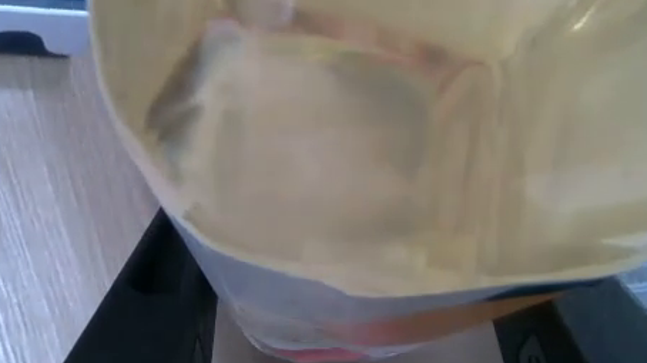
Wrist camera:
Tell me the distance from the viewpoint to point <47, 147>. Reply in plain English.
Point <47, 147> is at a depth of 35.1 cm.
What depth would a depth sensor at the camera report for point <14, 192>? Reply in plain English.
As far as I can tell, point <14, 192> is 32.3 cm from the camera.
What's the range from the camera to point <84, 299>? Reply in plain English.
In this image, the depth of point <84, 299> is roughly 34.8 cm.
